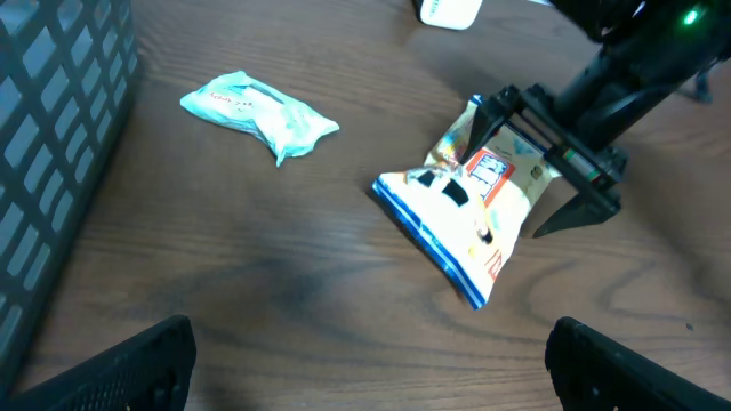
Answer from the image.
Query: Is the spot at x=64, y=274 more distant from the camera than 200 mm?
Result: yep
Query: Is the spot at x=486, y=219 more distant from the camera than 700 mm?
Result: nope
Query: Is the spot at x=106, y=61 more distant from the camera than 520 mm?
Result: nope
Query: Is the spot at x=185, y=183 more distant from the camera than 700 mm?
Result: nope
Query: Is the spot at x=504, y=37 more distant from the camera than 1000 mm?
Result: nope
Query: Is the spot at x=559, y=86 more distant from the camera than 300 mm?
Result: yep
Query: what is distance of the spot at x=650, y=168 to the camera
[mm] Just the number.
Result: 493
